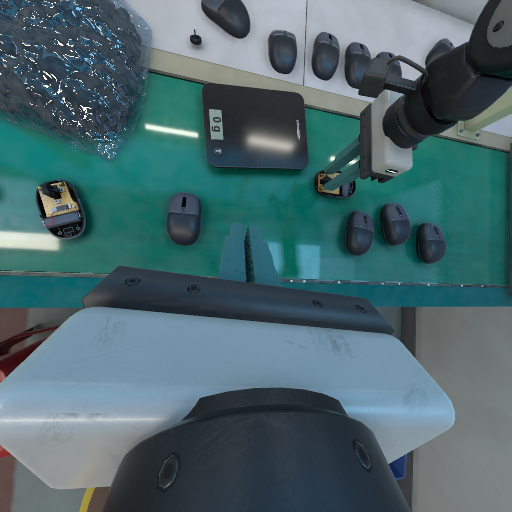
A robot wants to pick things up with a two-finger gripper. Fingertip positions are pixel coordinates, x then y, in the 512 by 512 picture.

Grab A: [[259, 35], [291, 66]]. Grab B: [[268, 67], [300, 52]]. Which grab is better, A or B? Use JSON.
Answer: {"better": "B", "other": "finger_hits_object"}

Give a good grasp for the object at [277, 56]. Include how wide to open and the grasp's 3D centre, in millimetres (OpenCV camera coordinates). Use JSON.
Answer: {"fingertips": [[264, 52], [299, 55]], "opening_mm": 82, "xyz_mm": [58, -448, 400]}

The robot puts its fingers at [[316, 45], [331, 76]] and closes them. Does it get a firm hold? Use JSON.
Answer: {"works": false, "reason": "finger_hits_object"}

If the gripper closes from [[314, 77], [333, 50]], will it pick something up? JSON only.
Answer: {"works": false, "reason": "finger_hits_object"}

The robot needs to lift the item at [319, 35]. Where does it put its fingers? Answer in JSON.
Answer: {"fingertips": [[305, 56], [340, 63]]}

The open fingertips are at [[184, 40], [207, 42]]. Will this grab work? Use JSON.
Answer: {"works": true}

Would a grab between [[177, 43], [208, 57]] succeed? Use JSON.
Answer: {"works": false, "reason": "slips"}

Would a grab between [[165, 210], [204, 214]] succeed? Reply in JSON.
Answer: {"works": true}

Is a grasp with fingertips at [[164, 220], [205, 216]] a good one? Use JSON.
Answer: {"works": true}

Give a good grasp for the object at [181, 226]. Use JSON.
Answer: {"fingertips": [[163, 216], [206, 220]]}

